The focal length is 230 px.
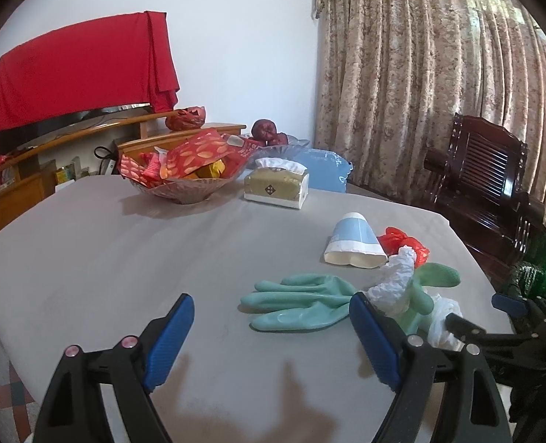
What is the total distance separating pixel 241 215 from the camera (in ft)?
1.332

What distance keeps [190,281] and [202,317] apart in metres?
0.057

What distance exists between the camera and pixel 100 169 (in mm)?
1147

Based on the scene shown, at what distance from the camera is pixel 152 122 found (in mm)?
1285

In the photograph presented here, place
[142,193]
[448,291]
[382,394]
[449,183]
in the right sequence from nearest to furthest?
[382,394], [448,291], [142,193], [449,183]

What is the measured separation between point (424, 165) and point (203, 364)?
1337 mm

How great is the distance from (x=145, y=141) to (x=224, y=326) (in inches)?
45.86

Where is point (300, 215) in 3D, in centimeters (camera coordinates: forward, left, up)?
(41.6, -5.0, 1.1)

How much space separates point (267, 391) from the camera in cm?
14.3

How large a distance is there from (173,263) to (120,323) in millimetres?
114

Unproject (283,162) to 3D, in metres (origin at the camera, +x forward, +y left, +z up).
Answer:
(0.459, -0.022, 0.124)

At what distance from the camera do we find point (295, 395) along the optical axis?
0.140 metres

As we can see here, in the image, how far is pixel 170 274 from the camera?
0.259 metres

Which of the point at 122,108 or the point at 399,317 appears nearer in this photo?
the point at 399,317

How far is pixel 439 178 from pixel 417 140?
78.6cm

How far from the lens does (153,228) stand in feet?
1.169

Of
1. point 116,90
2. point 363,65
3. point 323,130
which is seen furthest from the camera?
point 323,130

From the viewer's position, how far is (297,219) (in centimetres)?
40.5

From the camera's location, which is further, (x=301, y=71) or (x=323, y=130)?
(x=323, y=130)

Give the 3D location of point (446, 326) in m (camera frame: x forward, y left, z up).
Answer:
(0.147, -0.163, -0.095)

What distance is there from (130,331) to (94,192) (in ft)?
1.836

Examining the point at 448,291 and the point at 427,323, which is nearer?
the point at 427,323

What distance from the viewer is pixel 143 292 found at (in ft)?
0.745
